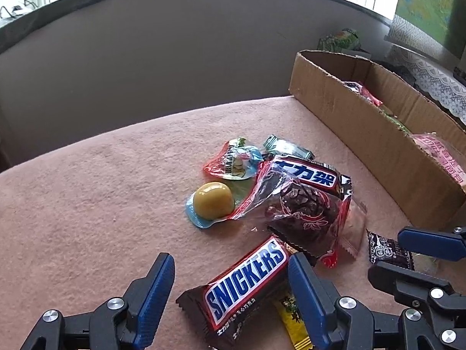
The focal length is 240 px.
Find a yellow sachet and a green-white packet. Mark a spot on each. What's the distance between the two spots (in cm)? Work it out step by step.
Yellow sachet: at (294, 319), depth ~ 11.4 cm
Green-white packet: at (285, 148), depth ~ 21.0 cm
Difference across the image ~ 11.3 cm
Depth difference = 21.0 - 11.4 = 9.6 cm
Distance = sqrt(difference across the image**2 + depth difference**2) = sqrt(11.3**2 + 9.6**2) = 14.8 cm
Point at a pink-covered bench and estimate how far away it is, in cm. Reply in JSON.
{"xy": [64, 217], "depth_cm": 15.2}
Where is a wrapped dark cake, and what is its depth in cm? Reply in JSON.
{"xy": [297, 210], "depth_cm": 13.8}
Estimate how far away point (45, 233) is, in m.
0.141
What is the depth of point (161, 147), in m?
0.209
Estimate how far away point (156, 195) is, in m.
0.173
